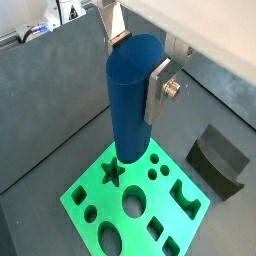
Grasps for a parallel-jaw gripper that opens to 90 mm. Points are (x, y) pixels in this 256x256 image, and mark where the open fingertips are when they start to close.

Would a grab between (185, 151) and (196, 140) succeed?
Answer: No

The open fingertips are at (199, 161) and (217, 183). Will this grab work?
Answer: No

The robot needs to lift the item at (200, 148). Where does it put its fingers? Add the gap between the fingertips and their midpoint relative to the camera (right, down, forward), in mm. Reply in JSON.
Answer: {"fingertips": [[199, 175], [208, 155]], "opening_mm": 56, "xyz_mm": [201, 69, 395]}

